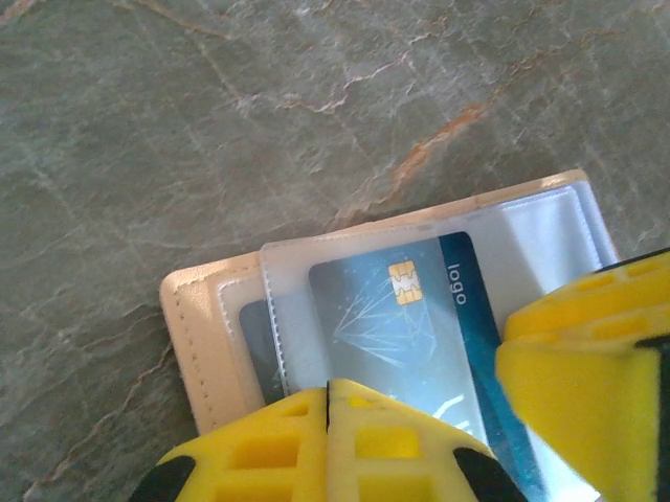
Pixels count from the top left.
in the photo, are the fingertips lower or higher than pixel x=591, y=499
The fingertips are higher in the photo.
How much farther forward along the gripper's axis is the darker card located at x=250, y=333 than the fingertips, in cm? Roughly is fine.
1 centimeter forward.
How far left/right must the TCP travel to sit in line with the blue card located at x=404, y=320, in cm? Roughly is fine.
Approximately 2 centimeters right.
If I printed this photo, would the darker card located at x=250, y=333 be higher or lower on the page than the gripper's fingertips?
The darker card located at x=250, y=333 is higher in the photo.
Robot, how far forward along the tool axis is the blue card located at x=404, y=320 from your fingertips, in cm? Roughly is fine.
About 2 centimeters.
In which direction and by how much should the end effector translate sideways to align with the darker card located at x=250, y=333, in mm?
From here, 20 millimeters left.
